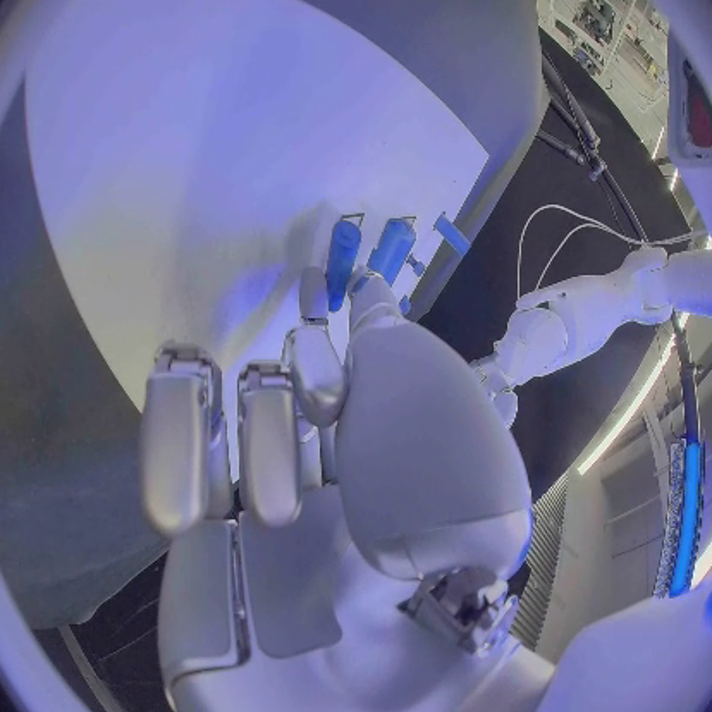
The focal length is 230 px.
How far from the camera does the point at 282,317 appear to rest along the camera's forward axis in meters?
0.145

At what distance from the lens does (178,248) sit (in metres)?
0.065

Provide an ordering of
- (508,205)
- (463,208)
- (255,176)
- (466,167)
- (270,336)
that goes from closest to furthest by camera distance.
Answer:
1. (255,176)
2. (270,336)
3. (466,167)
4. (463,208)
5. (508,205)

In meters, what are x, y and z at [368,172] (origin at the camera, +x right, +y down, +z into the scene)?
(0.007, -0.081, 0.112)

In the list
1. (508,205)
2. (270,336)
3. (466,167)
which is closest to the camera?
(270,336)

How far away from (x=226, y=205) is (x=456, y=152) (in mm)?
196

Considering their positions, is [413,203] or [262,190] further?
[413,203]

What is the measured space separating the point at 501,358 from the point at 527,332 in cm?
5.5

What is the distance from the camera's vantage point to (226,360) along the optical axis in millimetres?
127

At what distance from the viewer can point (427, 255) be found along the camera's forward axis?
296mm

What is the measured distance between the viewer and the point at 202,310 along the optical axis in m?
0.091

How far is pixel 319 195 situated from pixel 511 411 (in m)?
0.363

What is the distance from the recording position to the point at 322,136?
7.8 centimetres

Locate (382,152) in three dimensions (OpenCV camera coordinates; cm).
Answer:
(1.5, -9.0, 10.9)

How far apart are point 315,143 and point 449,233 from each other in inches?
7.09

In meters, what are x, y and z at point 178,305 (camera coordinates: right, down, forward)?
(-0.074, -0.016, 0.079)

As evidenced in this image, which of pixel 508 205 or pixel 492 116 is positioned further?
pixel 508 205

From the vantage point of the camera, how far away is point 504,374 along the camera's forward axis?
0.332 m

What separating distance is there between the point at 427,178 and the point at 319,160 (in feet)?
0.378

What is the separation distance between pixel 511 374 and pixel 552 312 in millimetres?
104

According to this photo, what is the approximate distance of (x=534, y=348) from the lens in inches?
11.53

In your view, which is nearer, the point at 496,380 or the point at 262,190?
the point at 262,190

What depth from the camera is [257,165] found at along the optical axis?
0.224 ft
